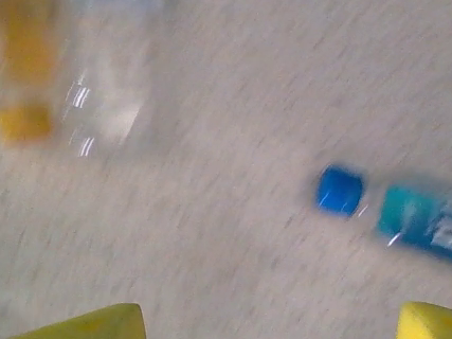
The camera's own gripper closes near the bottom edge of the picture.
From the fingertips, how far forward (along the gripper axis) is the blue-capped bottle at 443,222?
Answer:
0.147 m
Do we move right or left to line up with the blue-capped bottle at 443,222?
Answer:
Right
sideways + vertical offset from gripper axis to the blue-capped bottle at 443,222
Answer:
0.109 m right; 0.070 m down
